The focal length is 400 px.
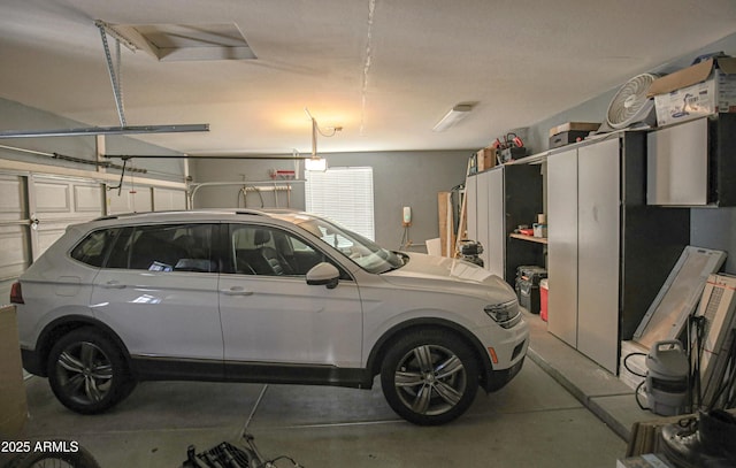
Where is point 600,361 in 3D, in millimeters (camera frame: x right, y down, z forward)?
(2039, 1117, 3537)

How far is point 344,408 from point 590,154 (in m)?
3.00

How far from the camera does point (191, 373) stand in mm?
2941

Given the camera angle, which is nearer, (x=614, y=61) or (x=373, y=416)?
(x=373, y=416)

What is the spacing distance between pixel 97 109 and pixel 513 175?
5412mm

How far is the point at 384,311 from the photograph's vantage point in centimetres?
278

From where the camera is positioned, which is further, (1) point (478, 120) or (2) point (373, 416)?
(1) point (478, 120)

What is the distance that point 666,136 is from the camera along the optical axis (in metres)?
2.98

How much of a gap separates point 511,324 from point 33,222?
5.15m

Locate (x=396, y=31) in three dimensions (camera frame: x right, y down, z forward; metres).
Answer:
(0.20, -1.42, 2.83)

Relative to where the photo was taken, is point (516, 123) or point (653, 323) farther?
point (516, 123)

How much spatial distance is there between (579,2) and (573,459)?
2772 mm

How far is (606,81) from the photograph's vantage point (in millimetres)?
4086

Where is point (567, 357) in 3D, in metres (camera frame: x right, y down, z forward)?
(1.87, 1.15, 3.78)

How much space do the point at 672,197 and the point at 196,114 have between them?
16.7 feet

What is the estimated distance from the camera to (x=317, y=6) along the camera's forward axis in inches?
96.8

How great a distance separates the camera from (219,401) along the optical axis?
3.25 meters

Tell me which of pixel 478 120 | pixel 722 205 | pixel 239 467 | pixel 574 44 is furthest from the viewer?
pixel 478 120

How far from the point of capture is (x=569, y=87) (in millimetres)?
4320

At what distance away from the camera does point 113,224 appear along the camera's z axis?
3182 mm

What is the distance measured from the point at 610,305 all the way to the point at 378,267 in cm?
200

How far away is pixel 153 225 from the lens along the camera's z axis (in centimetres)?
315

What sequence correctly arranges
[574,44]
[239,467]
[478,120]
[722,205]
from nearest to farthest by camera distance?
[239,467]
[722,205]
[574,44]
[478,120]
